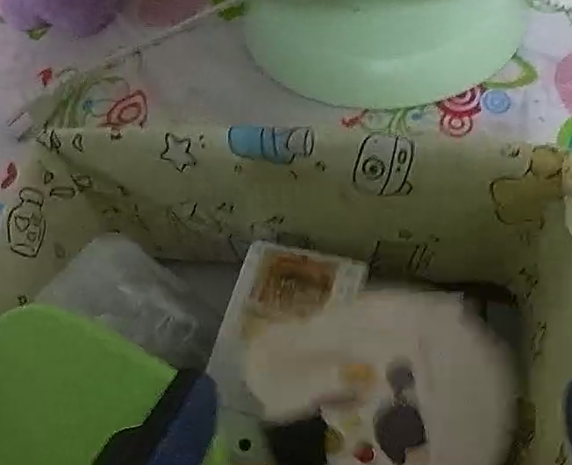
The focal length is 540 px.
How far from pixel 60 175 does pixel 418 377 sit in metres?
0.15

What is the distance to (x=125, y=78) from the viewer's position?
0.33 m

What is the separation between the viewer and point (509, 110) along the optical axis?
26.3cm

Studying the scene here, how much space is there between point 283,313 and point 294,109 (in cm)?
14.7

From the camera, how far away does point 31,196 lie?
0.18 m

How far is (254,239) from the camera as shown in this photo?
0.664 feet

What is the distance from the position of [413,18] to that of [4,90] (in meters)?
0.30

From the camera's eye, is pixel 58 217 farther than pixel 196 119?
No

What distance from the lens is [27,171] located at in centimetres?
18.1

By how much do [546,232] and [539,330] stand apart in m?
0.03

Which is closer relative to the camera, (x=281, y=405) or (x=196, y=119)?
(x=281, y=405)

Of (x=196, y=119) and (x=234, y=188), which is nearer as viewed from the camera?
(x=234, y=188)

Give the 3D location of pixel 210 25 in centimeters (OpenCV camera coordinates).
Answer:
(-5.4, -13.5, 33.9)

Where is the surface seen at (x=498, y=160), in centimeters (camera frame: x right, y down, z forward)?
(5.9, -2.0, 14.2)

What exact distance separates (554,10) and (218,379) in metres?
0.29

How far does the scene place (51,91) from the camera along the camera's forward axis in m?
0.32

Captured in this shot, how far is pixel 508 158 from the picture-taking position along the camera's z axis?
0.14m

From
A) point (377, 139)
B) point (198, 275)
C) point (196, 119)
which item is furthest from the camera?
point (196, 119)

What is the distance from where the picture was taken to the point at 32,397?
13.3 cm

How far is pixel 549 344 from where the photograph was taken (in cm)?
14.5

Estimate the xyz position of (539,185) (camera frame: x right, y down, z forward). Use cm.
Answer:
(7.2, -1.4, 14.2)

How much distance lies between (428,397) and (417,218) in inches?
2.57

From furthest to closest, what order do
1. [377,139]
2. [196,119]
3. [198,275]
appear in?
[196,119] → [198,275] → [377,139]
